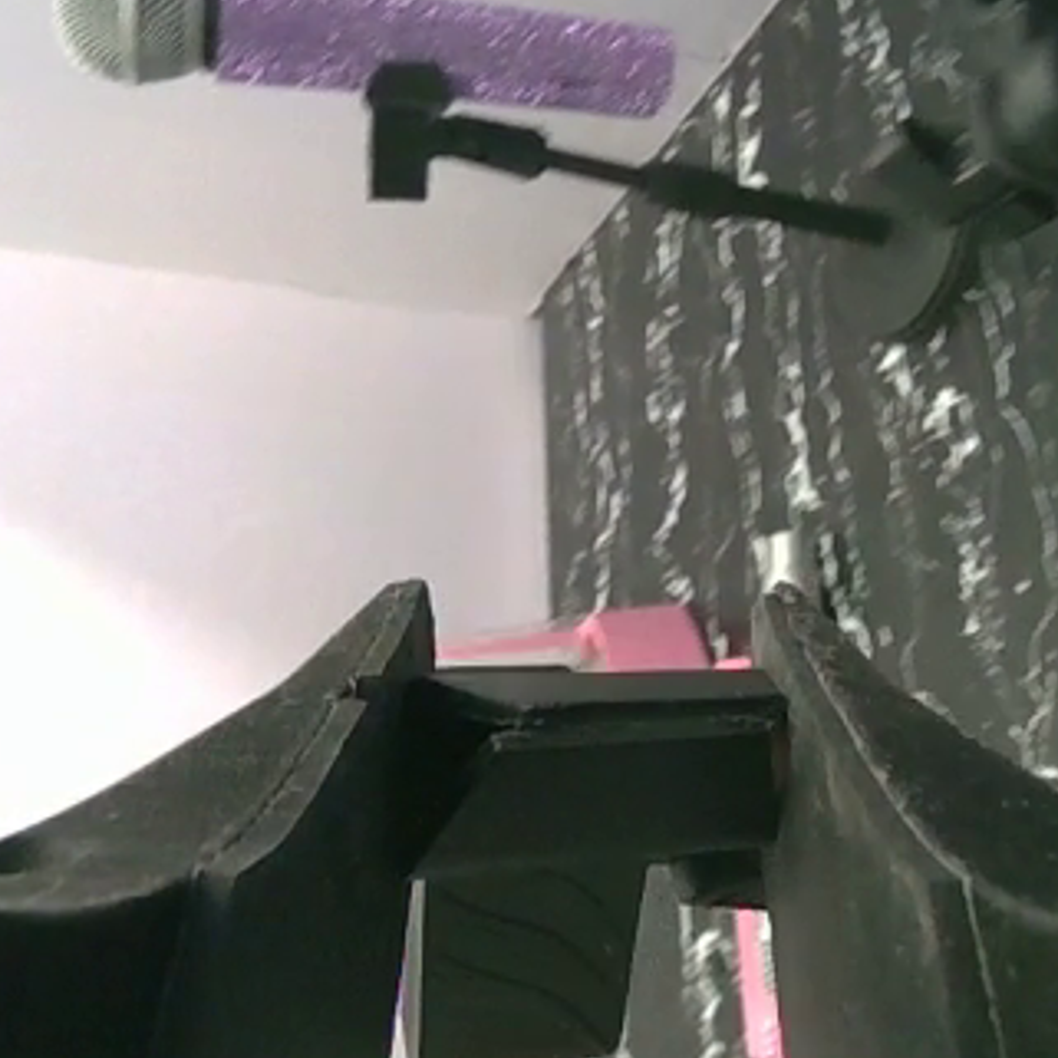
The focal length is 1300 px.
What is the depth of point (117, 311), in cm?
107.4
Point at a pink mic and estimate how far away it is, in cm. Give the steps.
Pixel: (140, 18)
Edges: (56, 4), (668, 97)
Apparent size = sqrt((668 - 56)^2 + (97 - 4)^2) = 619 px
Real size ≈ 24.0 cm
Depth = focal length * real size / apparent size = 1300 * 24.0 / 619 = 50.4 cm
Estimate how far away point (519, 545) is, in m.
1.139
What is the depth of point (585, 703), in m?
0.125
